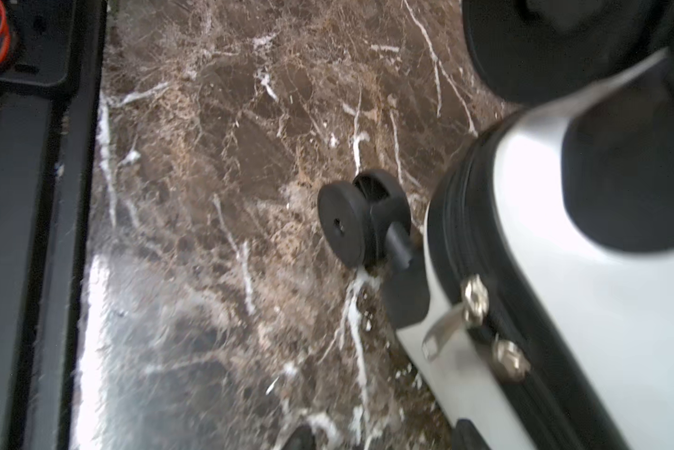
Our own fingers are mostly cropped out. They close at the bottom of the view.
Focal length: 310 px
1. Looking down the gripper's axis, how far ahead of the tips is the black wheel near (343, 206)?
Roughly 14 centimeters
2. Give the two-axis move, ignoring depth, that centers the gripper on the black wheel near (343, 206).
3 centimeters to the left / 2 centimeters up
